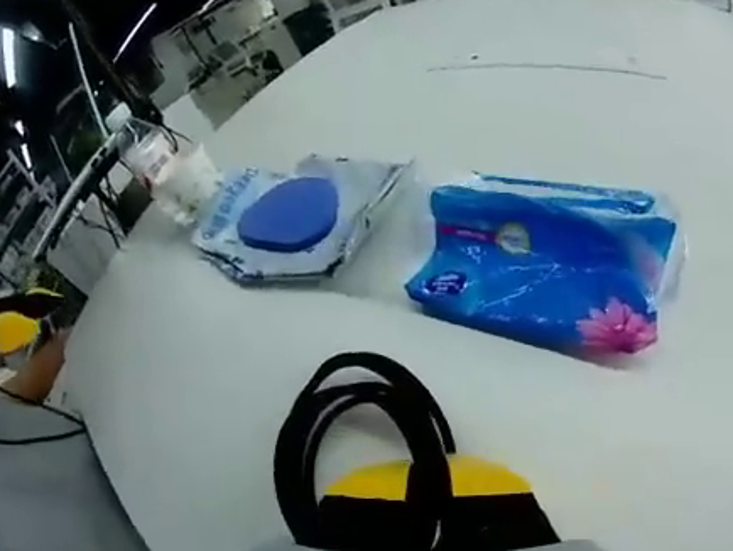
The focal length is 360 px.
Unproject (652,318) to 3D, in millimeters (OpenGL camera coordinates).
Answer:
(123, -17, -118)

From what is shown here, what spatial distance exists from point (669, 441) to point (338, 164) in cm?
30.2

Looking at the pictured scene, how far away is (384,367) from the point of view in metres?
0.15

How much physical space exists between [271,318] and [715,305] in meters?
0.27

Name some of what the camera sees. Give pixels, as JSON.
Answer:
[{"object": "black coiled cable", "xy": [360, 430]}]

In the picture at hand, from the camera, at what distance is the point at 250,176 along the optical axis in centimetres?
35.3

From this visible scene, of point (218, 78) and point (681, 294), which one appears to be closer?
point (681, 294)

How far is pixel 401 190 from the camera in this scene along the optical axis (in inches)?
10.11

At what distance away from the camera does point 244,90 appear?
4.06 m

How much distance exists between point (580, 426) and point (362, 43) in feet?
2.52

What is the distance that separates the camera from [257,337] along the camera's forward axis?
23.6 cm

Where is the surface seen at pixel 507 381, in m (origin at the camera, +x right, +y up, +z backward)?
(0.064, -0.048, -0.150)

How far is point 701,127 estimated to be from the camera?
17.9cm

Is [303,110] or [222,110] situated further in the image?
[222,110]

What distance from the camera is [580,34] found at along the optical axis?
34.8 centimetres

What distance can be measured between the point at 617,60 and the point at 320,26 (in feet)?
11.85

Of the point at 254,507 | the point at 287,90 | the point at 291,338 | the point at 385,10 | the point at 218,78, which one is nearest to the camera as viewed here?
the point at 254,507

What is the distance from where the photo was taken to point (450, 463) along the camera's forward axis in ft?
0.29
